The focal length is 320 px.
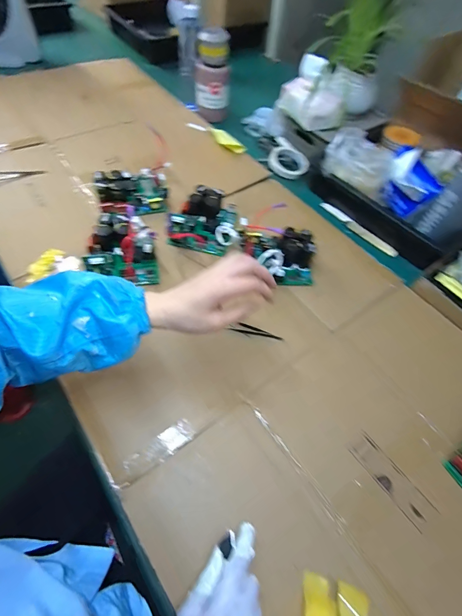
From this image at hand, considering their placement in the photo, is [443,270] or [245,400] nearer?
[245,400]

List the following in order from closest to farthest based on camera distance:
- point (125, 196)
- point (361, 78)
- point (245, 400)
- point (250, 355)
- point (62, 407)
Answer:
point (245, 400)
point (250, 355)
point (125, 196)
point (361, 78)
point (62, 407)

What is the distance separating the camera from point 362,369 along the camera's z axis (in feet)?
1.686

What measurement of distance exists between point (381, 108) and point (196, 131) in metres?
0.495

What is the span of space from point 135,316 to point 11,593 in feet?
0.804

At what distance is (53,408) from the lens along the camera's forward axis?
1.146 metres

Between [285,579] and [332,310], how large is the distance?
399 millimetres

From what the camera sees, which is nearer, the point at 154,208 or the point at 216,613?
the point at 216,613

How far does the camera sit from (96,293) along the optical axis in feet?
1.099

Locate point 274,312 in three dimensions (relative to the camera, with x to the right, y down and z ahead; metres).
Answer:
(0.077, 0.008, 0.558)

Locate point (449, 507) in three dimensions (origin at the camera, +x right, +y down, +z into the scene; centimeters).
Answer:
(28.7, 26.2, 41.5)

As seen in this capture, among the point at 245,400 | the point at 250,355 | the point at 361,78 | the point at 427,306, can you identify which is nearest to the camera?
the point at 245,400

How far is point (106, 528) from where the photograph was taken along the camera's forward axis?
1.896 feet

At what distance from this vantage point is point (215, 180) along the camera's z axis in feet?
2.648

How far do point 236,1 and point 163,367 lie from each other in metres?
1.445

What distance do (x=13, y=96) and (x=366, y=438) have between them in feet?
4.093

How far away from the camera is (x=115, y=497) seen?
399mm

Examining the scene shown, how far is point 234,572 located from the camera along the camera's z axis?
326 mm

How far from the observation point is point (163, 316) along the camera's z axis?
0.349 m

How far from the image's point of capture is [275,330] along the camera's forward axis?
0.544 meters

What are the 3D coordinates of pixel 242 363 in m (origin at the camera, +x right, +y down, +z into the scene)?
(0.019, 0.088, 0.507)

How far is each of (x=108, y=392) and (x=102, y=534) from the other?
11.54 inches

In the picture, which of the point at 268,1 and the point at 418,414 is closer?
the point at 418,414
